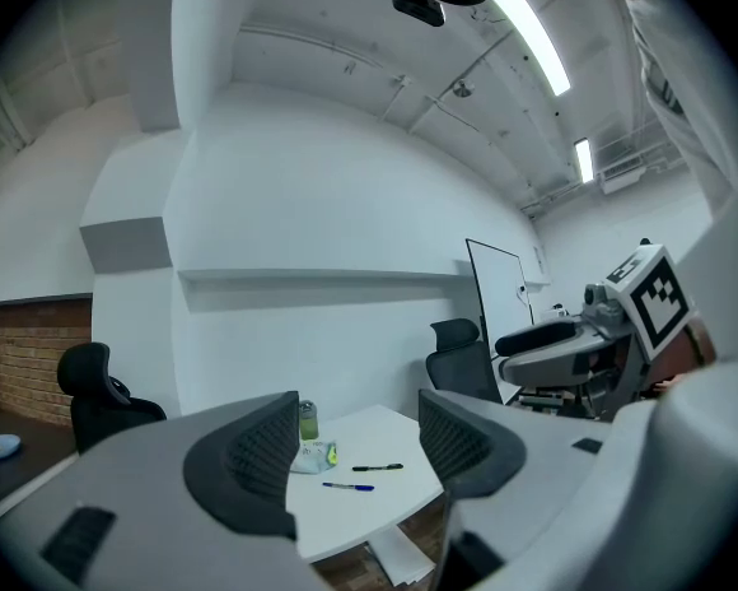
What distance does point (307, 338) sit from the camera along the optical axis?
3.052ft

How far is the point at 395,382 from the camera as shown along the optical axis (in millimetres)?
1122

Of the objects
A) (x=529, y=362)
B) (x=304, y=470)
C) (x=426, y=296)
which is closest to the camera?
(x=529, y=362)

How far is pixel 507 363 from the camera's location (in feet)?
0.505

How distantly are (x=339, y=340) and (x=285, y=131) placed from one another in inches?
53.02

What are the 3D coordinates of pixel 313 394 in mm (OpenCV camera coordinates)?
(-276, 498, 878)

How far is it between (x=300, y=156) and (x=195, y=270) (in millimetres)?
870

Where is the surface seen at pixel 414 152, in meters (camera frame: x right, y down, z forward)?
(0.451, -1.398, 1.610)

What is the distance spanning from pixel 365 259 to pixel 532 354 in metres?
0.927

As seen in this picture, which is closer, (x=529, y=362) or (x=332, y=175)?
(x=529, y=362)

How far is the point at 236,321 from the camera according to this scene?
778mm

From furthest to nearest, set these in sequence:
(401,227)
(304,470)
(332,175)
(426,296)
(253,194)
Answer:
(426,296) → (401,227) → (332,175) → (253,194) → (304,470)

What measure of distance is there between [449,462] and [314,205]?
1.082 meters

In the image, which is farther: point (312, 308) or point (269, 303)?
point (312, 308)

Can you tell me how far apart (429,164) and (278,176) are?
4.998 ft

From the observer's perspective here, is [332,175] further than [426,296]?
No

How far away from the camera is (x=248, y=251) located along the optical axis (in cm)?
72.7

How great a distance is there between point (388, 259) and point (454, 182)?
154.0cm

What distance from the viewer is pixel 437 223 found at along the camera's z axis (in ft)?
4.764

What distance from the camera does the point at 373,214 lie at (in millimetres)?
1127

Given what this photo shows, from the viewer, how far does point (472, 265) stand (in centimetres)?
131.3

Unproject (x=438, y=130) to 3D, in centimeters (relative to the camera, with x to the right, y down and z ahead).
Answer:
(79.1, -184.4, 171.1)

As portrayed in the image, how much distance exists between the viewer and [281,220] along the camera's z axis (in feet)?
2.728
